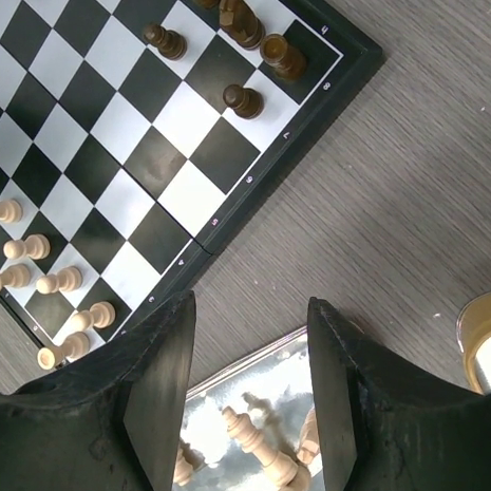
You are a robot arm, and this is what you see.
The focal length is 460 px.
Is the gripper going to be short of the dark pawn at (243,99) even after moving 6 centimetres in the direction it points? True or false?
True.
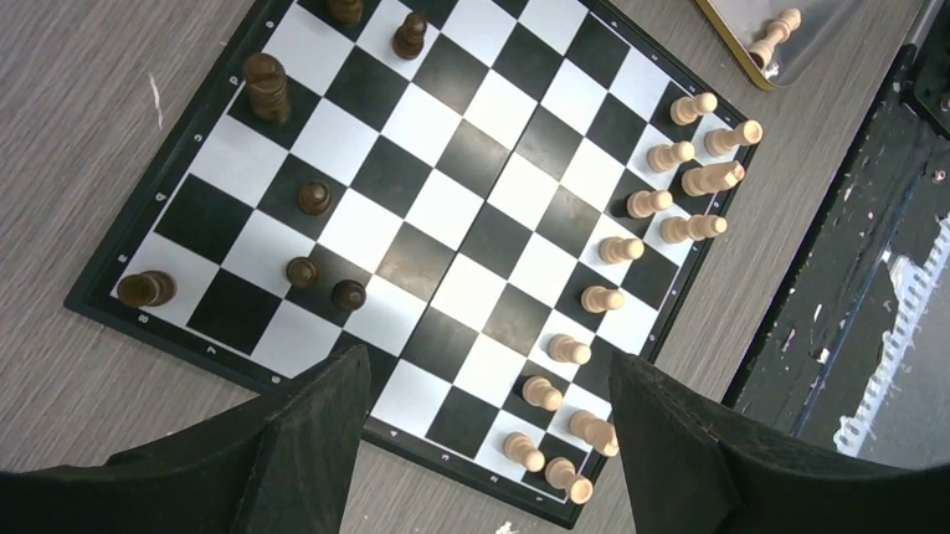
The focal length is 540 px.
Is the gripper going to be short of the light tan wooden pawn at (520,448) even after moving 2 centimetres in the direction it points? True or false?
True.
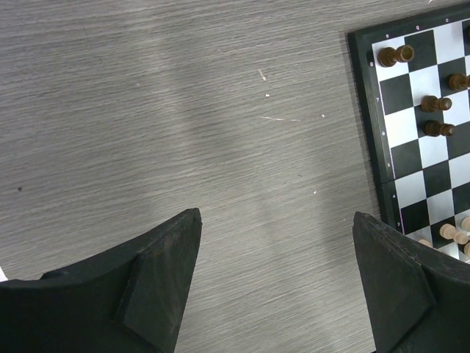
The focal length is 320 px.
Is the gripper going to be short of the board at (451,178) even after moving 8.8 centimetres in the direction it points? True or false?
True.
